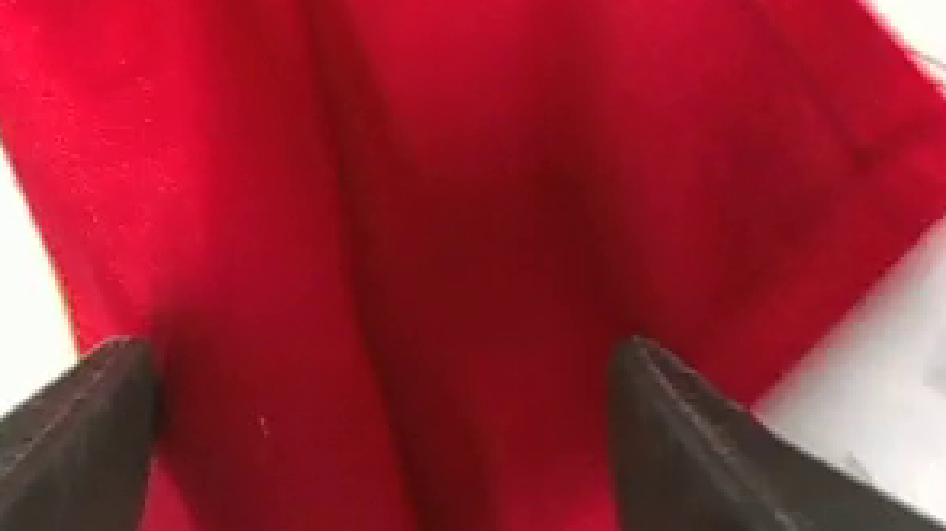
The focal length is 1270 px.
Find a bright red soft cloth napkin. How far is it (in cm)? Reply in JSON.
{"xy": [442, 94], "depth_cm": 16.4}
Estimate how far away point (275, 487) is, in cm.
16.1
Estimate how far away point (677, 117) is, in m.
0.149
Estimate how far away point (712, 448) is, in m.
0.107
